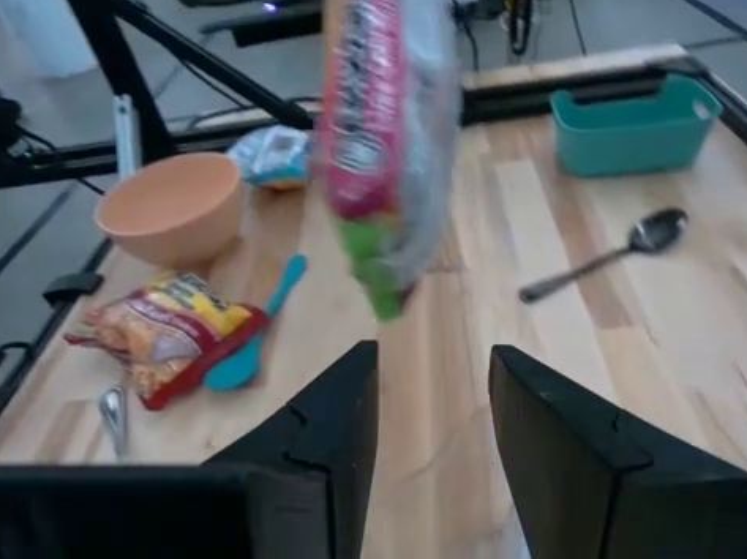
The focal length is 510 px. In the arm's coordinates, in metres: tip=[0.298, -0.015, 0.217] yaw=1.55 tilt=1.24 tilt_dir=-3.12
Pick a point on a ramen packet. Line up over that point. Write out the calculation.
Ramen packet: pixel (169, 329)
Spot straight below the gripper: below the picture
Error right in the picture: about -0.214 m
Error up in the picture: about 0.216 m
Picture right, in the arm's axes = (cos(yaw), sin(yaw)) = (cos(1.55), sin(1.55)) = (0.021, 1.000)
Picture up, in the arm's axes = (-sin(yaw), cos(yaw)) = (-1.000, 0.021)
Move = error right * picture right + error up * picture up = -0.214 * (0.021, 1.000) + 0.216 * (-1.000, 0.021) = (-0.220, -0.209) m
New position = tip + move = (0.298, -0.015) + (-0.220, -0.209) = (0.078, -0.224) m
Distance to move = sqrt((-0.220)^2 + (-0.209)^2) = 0.303 m
Lined up to begin with (within 0.02 m)? 0.303 >= 0.02, so no
